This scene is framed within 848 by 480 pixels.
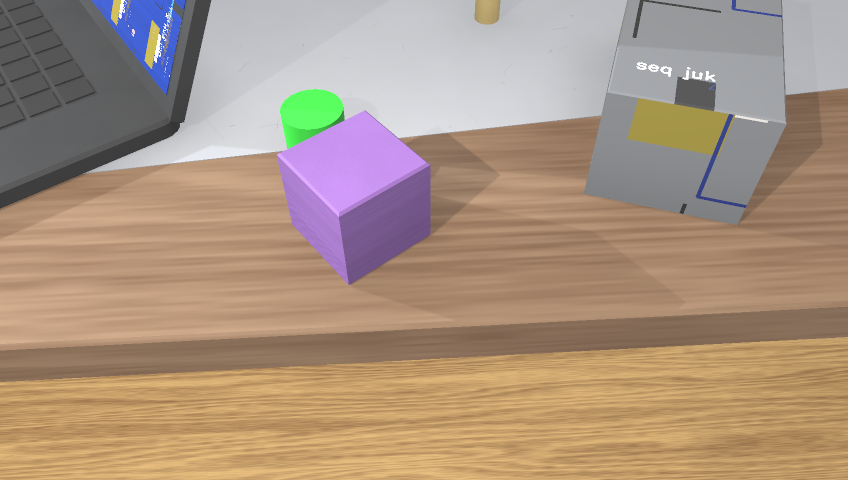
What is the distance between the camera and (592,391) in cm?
103.7

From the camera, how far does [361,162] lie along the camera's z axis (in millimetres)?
302

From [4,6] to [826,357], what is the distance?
1.121m

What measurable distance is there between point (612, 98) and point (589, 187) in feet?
0.180

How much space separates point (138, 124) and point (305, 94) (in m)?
0.090

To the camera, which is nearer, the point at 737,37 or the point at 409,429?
the point at 737,37

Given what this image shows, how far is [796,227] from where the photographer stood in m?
0.339

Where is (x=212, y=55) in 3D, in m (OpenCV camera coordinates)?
(-0.129, -0.113, 0.434)

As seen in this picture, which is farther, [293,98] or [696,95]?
[293,98]

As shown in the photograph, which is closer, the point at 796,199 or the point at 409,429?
the point at 796,199

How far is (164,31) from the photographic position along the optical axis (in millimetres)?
369

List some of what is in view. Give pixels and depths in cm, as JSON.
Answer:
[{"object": "cap", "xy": [309, 114], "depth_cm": 36.1}]

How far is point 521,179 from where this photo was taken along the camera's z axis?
1.187ft

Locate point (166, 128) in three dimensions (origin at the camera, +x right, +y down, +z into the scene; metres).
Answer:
(-0.137, -0.059, 0.378)

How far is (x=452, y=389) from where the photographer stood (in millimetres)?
1041

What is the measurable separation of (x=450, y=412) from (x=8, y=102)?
757mm

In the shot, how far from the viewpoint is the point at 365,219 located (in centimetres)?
29.6

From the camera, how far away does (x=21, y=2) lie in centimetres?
45.1
